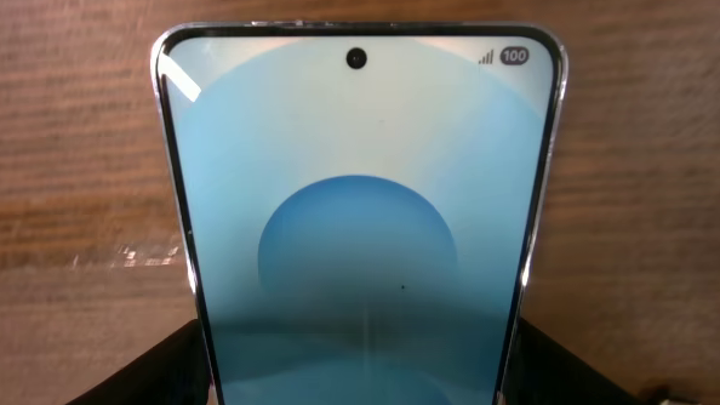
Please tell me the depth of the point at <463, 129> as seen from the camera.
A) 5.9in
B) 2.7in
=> B) 2.7in
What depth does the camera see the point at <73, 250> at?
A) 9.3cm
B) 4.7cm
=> A) 9.3cm
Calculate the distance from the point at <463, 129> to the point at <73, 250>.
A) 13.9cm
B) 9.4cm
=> B) 9.4cm
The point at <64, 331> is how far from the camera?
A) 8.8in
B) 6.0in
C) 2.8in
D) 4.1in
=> D) 4.1in
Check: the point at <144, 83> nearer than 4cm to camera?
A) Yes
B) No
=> B) No
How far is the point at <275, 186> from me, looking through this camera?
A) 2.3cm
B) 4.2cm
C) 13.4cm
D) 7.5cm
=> D) 7.5cm
